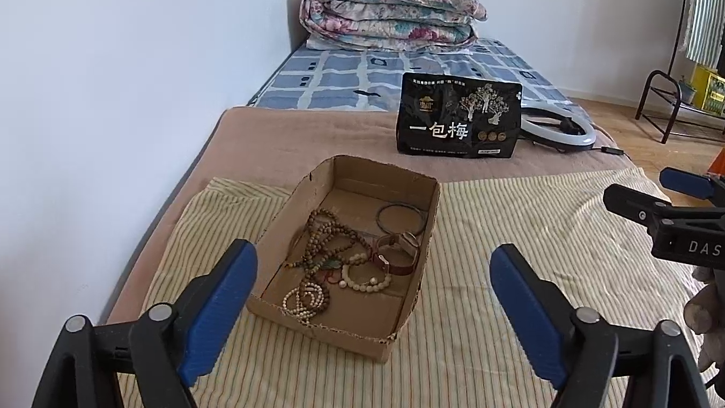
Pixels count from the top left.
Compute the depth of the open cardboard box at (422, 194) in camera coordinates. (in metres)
Roughly 0.469m.
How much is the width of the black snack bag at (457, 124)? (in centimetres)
15.0cm wide.
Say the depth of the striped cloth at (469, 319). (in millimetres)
Roughly 331mm.
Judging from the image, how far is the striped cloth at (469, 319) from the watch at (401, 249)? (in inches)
roughly 5.0in
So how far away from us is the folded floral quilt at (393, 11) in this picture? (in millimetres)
Its depth is about 1204mm.
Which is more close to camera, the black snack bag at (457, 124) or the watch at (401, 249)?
That's the watch.
